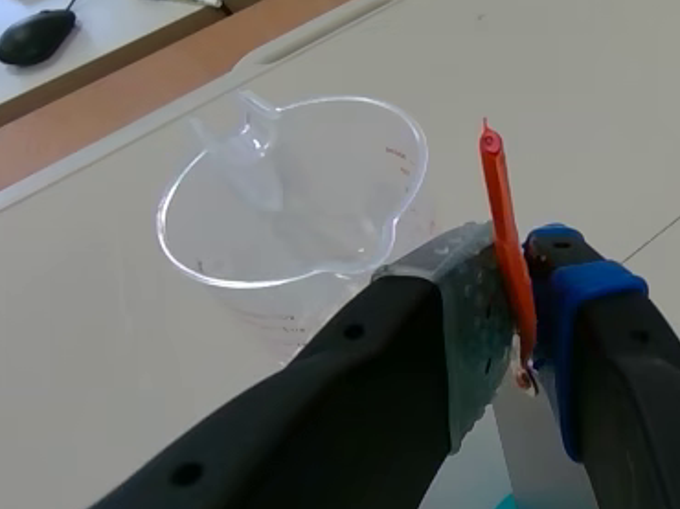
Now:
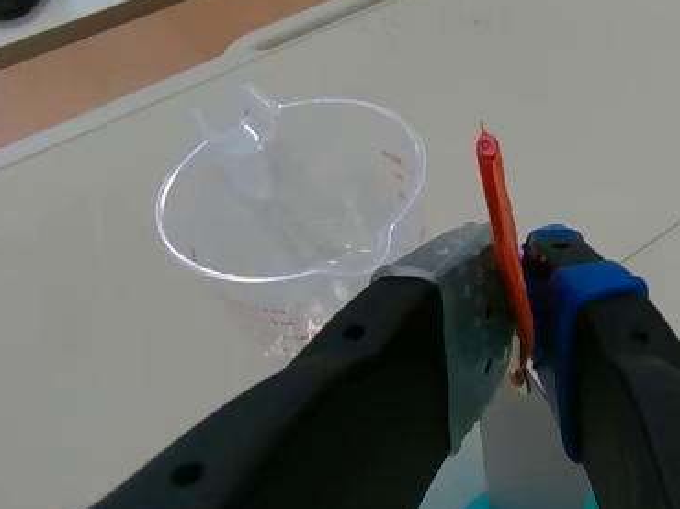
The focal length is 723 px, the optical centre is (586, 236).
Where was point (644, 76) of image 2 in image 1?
[654, 54]
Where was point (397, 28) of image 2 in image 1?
[401, 30]
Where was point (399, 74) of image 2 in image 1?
[405, 75]
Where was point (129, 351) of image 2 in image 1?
[151, 371]
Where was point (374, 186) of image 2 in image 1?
[380, 183]
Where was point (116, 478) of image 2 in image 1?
hidden
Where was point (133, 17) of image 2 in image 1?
[151, 50]
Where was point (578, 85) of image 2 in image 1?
[586, 70]
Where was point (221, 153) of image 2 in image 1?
[223, 161]
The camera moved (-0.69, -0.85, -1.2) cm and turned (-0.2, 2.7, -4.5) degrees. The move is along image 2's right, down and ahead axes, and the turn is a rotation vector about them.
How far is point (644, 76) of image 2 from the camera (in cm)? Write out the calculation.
In image 1: (654, 54)
Lens distortion: small
Corrected for the turn = (654, 54) rotated by (0.2, -2.7, 4.5) degrees = (634, 57)
Shift in y = 57 - 76 = -19 px
Pixels from centre = 57 - 236 = -179 px
Depth = (focal length * move down - pixels from centre * move ahead) / shift = (723 * (-0.85) - (-179) * (-1.2)) / (-19) = (-614.55 - 214.8) / (-19) = -829.35 / (-19) = 43.6 cm
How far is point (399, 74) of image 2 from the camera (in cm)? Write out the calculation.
In image 1: (405, 75)
Lens distortion: small
Corrected for the turn = (405, 75) rotated by (0.2, -2.7, 4.5) degrees = (382, 55)
Shift in y = 55 - 74 = -19 px
Pixels from centre = 55 - 236 = -181 px
Depth = (focal length * move down - pixels from centre * move ahead) / shift = (723 * (-0.85) - (-181) * (-1.2)) / (-19) = (-614.55 - 217.2) / (-19) = -831.75 / (-19) = 43.8 cm
